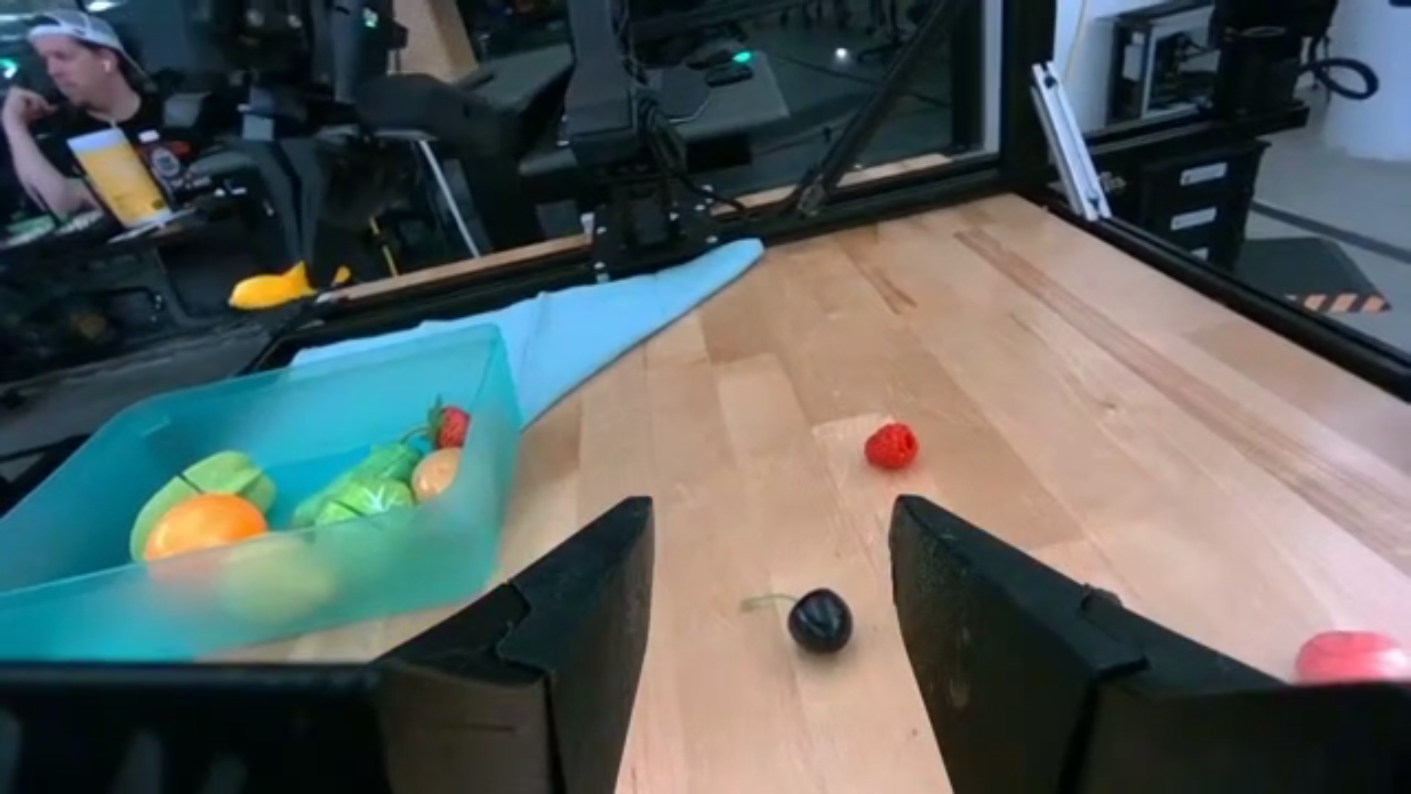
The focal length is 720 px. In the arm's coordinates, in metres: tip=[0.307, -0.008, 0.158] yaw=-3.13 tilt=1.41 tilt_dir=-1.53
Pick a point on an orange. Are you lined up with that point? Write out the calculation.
Orange: pixel (212, 519)
Where the gripper would land if lowered straight down: below the image
Error right in the image ~ -0.294 m
Error up in the image ~ 0.203 m
Image right, in the arm's axes = (cos(yaw), sin(yaw)) = (cos(-3.13), sin(-3.13)) = (-1.000, -0.012)
Image up, in the arm's axes = (-sin(yaw), cos(yaw)) = (0.012, -1.000)
Move = error right * image right + error up * image up = -0.294 * (-1.000, -0.012) + 0.203 * (0.012, -1.000) = (0.296, -0.199) m
New position = tip + move = (0.307, -0.008) + (0.296, -0.199) = (0.603, -0.207) m
Distance to move = sqrt(0.296**2 + (-0.199)**2) = 0.357 m
Lined up (within 0.02 m)? 0.357 >= 0.02, so no
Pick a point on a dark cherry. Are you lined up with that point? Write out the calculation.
Dark cherry: pixel (821, 616)
Where the gripper would land if lowered straight down: below the image
Error right in the image ~ 0.005 m
Error up in the image ~ 0.116 m
Image right, in the arm's axes = (cos(yaw), sin(yaw)) = (cos(-3.13), sin(-3.13)) = (-1.000, -0.012)
Image up, in the arm's axes = (-sin(yaw), cos(yaw)) = (0.012, -1.000)
Move = error right * image right + error up * image up = 0.005 * (-1.000, -0.012) + 0.116 * (0.012, -1.000) = (-0.004, -0.116) m
New position = tip + move = (0.307, -0.008) + (-0.004, -0.116) = (0.303, -0.124) m
Distance to move = sqrt((-0.004)**2 + (-0.116)**2) = 0.116 m
Lined up (within 0.02 m)? 0.116 >= 0.02, so no
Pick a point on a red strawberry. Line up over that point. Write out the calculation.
Red strawberry: pixel (894, 444)
Where the gripper would land if lowered straight down: below the image
Error right in the image ~ 0.058 m
Error up in the image ~ 0.221 m
Image right, in the arm's axes = (cos(yaw), sin(yaw)) = (cos(-3.13), sin(-3.13)) = (-1.000, -0.012)
Image up, in the arm's axes = (-sin(yaw), cos(yaw)) = (0.012, -1.000)
Move = error right * image right + error up * image up = 0.058 * (-1.000, -0.012) + 0.221 * (0.012, -1.000) = (-0.055, -0.222) m
New position = tip + move = (0.307, -0.008) + (-0.055, -0.222) = (0.252, -0.230) m
Distance to move = sqrt((-0.055)**2 + (-0.222)**2) = 0.229 m
Lined up before moving (within 0.02 m)? 0.229 >= 0.02, so no
